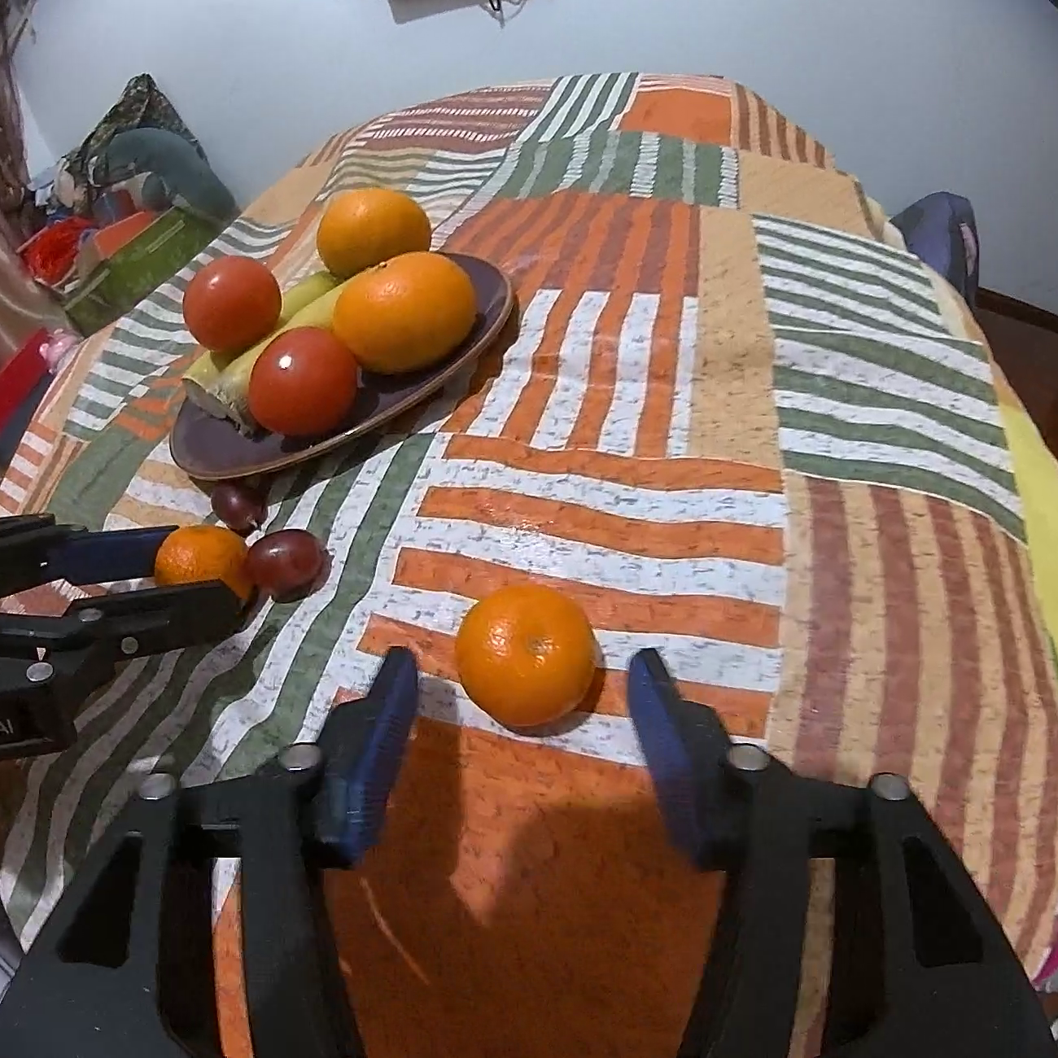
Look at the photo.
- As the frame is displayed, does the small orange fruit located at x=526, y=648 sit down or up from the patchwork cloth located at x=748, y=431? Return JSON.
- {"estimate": "down"}
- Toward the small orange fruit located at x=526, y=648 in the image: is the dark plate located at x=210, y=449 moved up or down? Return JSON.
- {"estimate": "down"}
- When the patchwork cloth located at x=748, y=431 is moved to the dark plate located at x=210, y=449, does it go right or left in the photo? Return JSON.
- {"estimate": "left"}
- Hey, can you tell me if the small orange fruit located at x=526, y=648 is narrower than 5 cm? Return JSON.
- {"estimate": true}
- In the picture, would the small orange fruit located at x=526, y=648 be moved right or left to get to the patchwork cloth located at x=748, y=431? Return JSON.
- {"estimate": "right"}
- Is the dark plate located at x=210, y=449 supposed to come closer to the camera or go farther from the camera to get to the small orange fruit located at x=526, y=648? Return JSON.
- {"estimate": "closer"}
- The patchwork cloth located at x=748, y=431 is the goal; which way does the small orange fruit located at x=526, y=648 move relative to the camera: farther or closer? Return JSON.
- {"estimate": "farther"}
